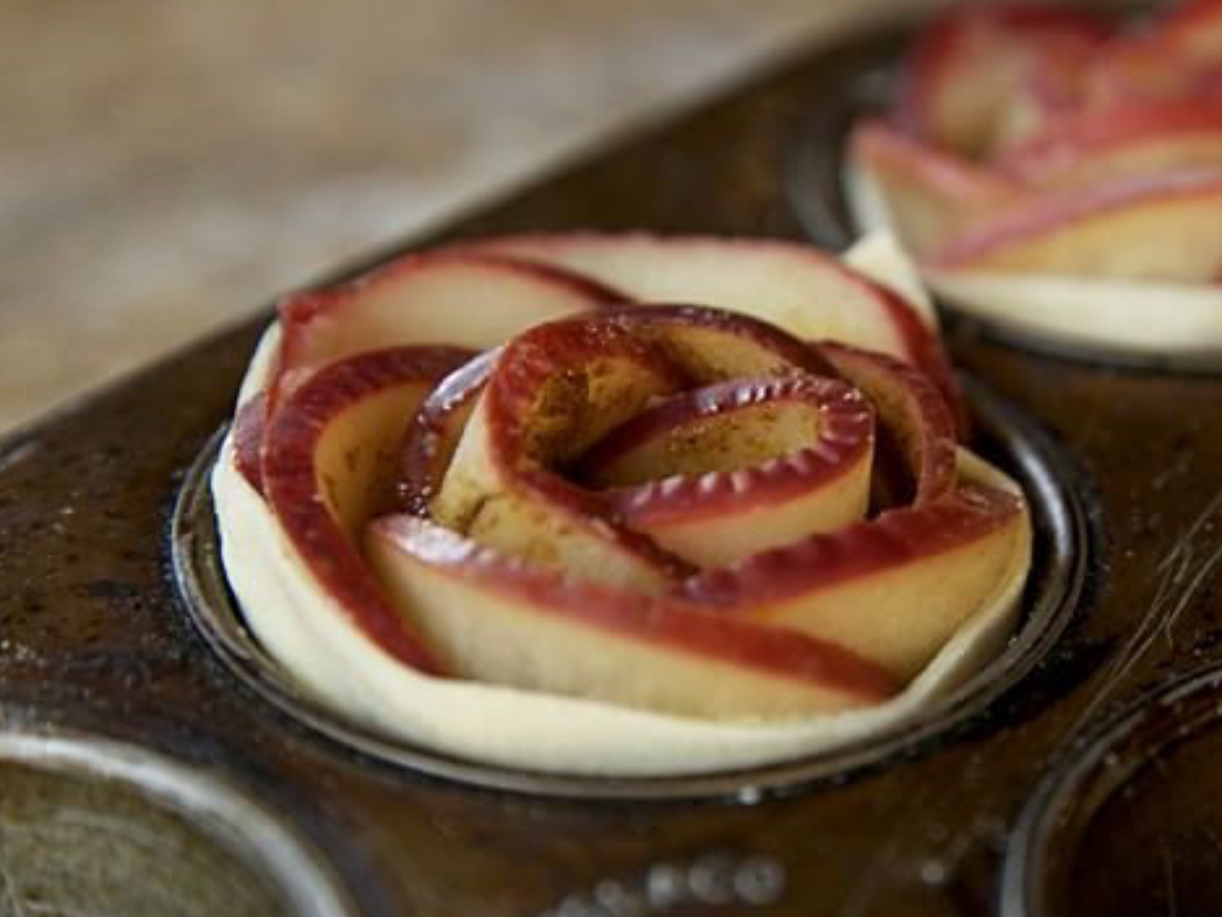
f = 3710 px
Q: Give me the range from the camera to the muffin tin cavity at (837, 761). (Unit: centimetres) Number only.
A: 28.6
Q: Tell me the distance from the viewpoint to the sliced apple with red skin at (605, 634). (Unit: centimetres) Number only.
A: 28.2
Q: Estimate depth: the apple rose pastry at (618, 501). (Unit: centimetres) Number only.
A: 29.3
